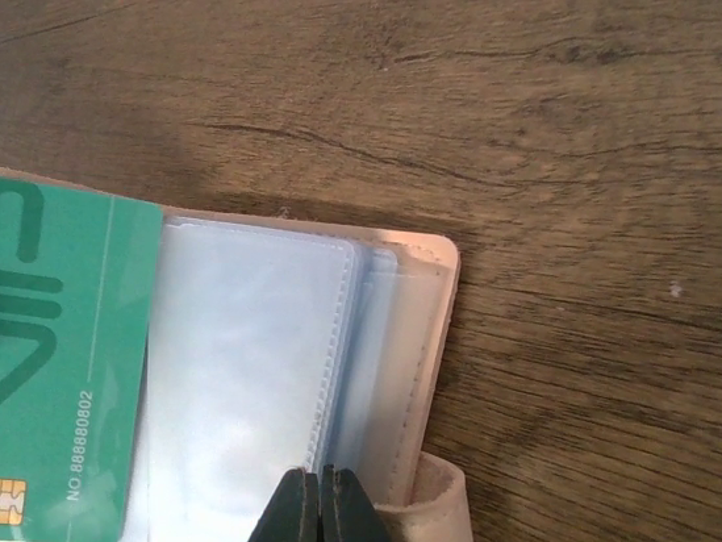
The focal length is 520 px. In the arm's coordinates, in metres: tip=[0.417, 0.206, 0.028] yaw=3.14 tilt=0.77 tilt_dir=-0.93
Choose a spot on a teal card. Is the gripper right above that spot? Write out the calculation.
Teal card: at (13, 443)
Where the gripper would land: (321, 499)
Gap right in the picture ≈ -0.071 m
Gap up in the picture ≈ 0.008 m
Picture right, in the arm's axes = (cos(yaw), sin(yaw)) = (cos(3.14), sin(3.14)) = (-1.000, 0.002)
Picture up, in the arm's axes = (-sin(yaw), cos(yaw)) = (-0.002, -1.000)
Move = gap right · picture right + gap up · picture up = -0.071 · (-1.000, 0.002) + 0.008 · (-0.002, -1.000) = (0.071, -0.008) m
New position = tip + move = (0.417, 0.206) + (0.071, -0.008) = (0.488, 0.198) m
Distance to move = √(0.071² + (-0.008)²) = 0.071 m
Lined up (within 0.02 m)? 0.071 ≥ 0.02, so no
